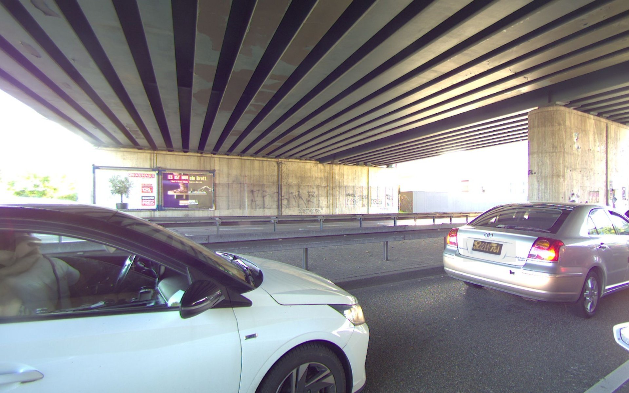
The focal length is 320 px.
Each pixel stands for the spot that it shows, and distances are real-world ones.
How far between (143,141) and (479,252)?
2241 centimetres

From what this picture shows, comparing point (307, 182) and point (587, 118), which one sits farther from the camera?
point (307, 182)

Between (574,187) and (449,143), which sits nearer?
(574,187)

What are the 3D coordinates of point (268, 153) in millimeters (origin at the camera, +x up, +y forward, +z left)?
(3715, 27686, 4171)

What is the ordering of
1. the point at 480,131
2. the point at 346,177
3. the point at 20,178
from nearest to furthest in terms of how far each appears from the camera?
the point at 480,131, the point at 346,177, the point at 20,178

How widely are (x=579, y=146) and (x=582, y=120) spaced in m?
1.07

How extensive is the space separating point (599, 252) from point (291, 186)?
24.7 m

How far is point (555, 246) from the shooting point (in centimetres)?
390

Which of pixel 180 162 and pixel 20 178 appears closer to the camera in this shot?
pixel 180 162

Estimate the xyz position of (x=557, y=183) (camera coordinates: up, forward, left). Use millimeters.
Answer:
(563, 12105, -9011)

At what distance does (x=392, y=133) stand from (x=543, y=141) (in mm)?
10928

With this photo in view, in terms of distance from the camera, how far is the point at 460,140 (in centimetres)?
2176

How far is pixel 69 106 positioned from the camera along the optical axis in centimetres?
1345

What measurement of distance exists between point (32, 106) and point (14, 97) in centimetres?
111

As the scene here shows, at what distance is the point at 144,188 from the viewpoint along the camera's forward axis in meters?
22.4

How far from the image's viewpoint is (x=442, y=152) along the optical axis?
27.7 meters

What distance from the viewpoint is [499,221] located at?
4.50 metres

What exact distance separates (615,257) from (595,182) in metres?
12.1

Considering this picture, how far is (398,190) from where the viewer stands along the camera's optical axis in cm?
3850

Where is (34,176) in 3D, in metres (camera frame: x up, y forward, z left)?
(2.84, 42.73, 37.43)

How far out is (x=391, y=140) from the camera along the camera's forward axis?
73.9 feet

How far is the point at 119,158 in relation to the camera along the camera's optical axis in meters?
21.7

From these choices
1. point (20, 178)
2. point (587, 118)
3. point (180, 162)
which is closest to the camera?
point (587, 118)
